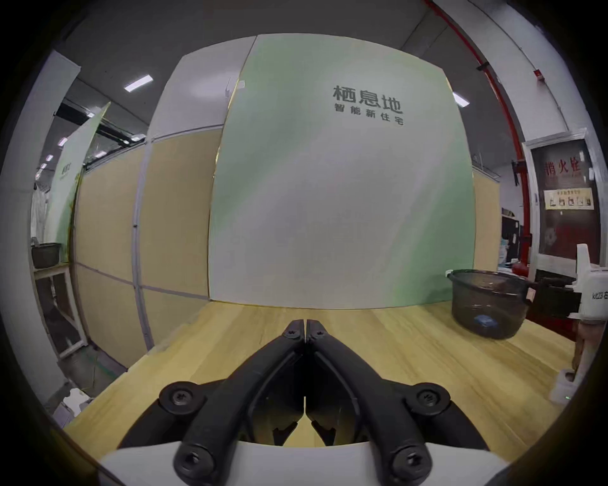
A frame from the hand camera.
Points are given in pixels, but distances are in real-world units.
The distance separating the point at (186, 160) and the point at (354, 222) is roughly 675 millimeters.
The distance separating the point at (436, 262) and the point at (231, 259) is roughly 779 millimeters.
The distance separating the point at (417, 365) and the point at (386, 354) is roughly 79 millimeters.
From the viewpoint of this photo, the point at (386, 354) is 337 millimeters away.
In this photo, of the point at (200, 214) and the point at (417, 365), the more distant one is the point at (200, 214).
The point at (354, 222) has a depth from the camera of 586 millimeters.
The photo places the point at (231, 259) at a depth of 578 millimeters.
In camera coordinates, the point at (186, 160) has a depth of 556 millimeters.
